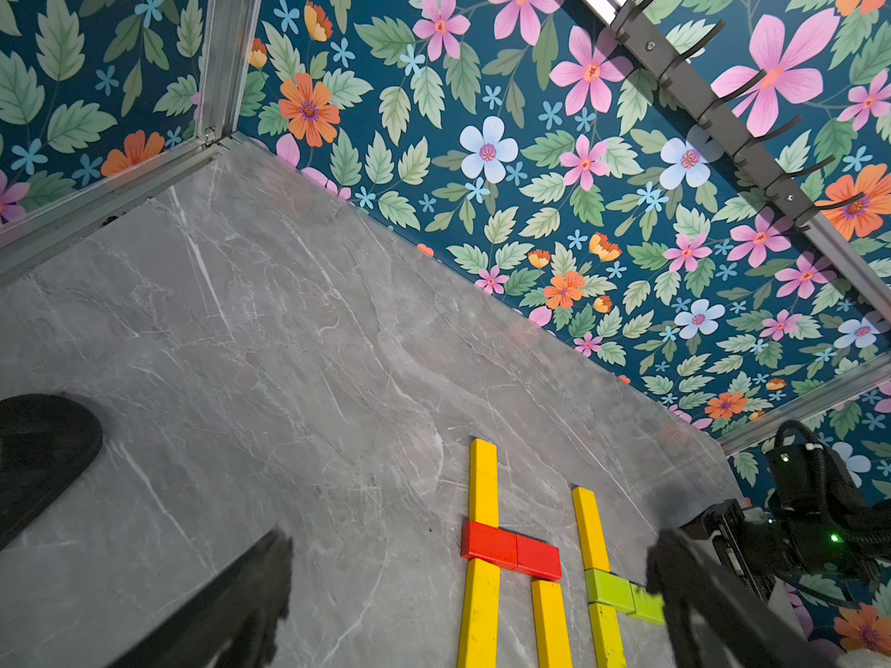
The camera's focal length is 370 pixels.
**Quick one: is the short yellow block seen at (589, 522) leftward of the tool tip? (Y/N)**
N

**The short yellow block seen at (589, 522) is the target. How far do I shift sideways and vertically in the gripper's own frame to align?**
right 13.4 centimeters and down 31.6 centimeters

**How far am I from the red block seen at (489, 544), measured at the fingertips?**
30.9 centimeters

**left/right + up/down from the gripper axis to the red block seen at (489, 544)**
right 0.8 centimeters and down 25.0 centimeters

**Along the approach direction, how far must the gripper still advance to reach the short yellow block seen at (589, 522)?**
25.5 centimeters

